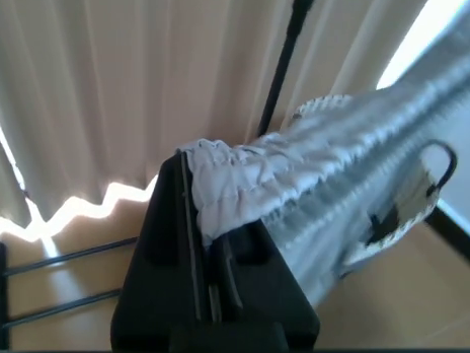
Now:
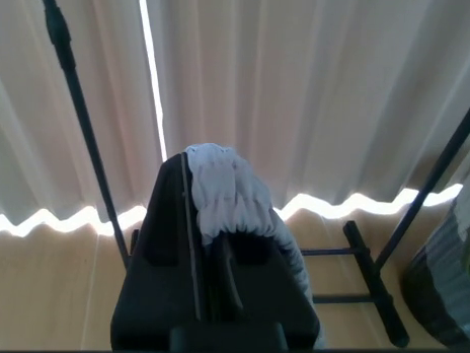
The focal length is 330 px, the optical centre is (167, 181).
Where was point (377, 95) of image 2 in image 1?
[207, 75]
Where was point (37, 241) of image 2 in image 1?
out of view
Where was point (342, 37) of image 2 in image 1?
[166, 22]
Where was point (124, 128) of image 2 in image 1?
out of view
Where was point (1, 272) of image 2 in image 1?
out of view
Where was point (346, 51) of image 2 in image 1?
[172, 35]
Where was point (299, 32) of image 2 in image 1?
[124, 19]
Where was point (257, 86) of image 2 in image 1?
[95, 75]
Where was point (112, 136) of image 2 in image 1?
out of view
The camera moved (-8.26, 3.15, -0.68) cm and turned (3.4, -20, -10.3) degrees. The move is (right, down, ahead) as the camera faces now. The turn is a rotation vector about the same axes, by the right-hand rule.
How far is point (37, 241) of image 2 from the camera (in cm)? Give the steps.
Match in image 1: out of view, so can't triangulate
Depth by eye: about 128.3 cm
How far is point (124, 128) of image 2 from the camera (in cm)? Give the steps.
Match in image 1: out of view, so can't triangulate
Depth by eye: about 104.6 cm
